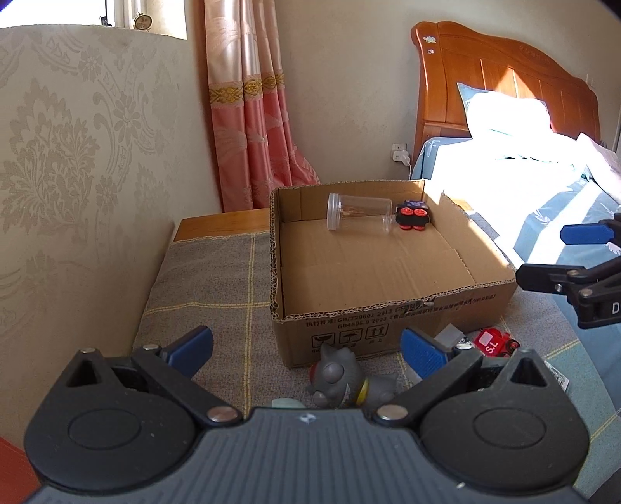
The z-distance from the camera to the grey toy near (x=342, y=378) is 21 cm.
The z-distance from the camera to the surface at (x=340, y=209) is 40 cm.
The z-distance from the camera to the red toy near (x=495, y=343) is 24 cm.
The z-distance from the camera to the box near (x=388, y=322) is 24 cm.
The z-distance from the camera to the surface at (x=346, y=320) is 23 cm.
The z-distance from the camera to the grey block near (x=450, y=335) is 24 cm.
